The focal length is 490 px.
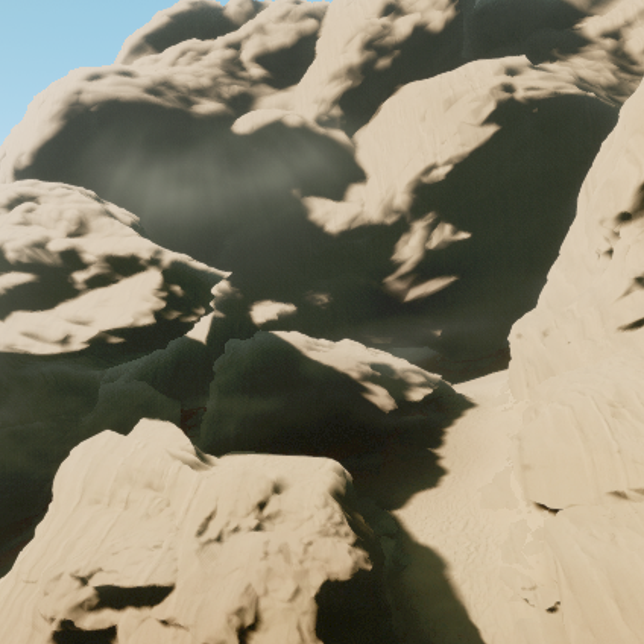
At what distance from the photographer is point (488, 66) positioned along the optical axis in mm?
71539

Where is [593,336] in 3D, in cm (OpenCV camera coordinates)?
(1839, 107, 3408)

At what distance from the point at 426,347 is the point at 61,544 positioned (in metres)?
65.9

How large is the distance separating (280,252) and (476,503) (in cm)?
5329

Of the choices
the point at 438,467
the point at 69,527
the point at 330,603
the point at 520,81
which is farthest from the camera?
the point at 520,81

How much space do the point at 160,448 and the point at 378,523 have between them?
1289 centimetres

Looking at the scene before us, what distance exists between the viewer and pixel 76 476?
69.5ft

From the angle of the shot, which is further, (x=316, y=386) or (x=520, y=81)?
(x=520, y=81)

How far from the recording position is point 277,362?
42063 mm

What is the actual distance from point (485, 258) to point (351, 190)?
2282 centimetres

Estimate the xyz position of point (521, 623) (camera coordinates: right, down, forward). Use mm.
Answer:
(7824, 11875, 18897)

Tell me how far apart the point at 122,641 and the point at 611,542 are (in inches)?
720

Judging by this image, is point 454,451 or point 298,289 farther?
point 298,289

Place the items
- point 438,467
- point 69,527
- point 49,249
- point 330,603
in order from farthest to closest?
point 49,249
point 438,467
point 69,527
point 330,603

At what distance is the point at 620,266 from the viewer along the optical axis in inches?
1267

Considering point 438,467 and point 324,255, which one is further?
point 324,255

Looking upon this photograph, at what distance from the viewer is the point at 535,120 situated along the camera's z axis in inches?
2684

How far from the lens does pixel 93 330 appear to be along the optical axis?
3079 cm

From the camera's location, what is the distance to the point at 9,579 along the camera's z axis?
19943 millimetres

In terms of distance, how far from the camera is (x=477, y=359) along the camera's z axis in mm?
71360

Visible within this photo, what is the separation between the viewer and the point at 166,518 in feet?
61.8

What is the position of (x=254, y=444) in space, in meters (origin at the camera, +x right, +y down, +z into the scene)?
(-5.47, 9.89, 38.38)

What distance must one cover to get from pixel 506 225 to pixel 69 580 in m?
66.3
